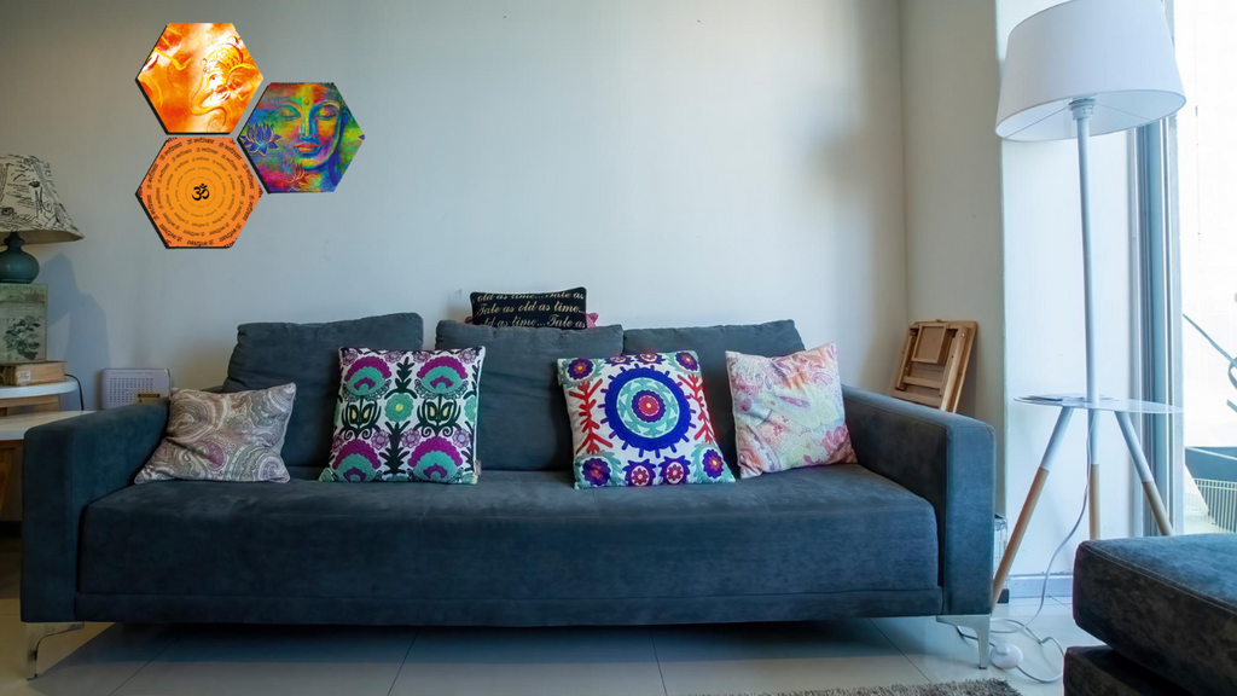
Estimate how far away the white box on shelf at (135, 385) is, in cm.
261.5
